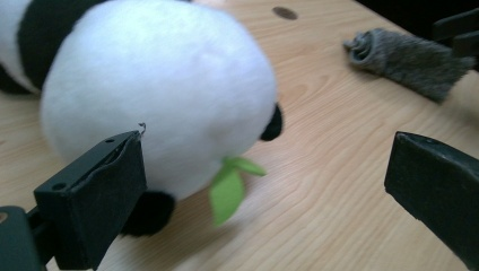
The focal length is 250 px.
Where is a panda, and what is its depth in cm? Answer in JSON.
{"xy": [164, 96], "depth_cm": 10.9}
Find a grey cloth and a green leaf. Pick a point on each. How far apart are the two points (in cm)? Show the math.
Grey cloth: pixel (405, 53), depth ≈ 34.2 cm
Green leaf: pixel (228, 186), depth ≈ 13.2 cm
Gap in the image plane ≈ 27.9 cm
Depth gap = 34.2 - 13.2 = 21.0 cm
Straight-line distance = √(gap in the image plane² + depth gap²) = √(27.9² + 21.0²) = 34.9 cm
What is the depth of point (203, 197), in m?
0.187
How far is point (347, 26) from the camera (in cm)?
46.8
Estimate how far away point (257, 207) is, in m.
0.191
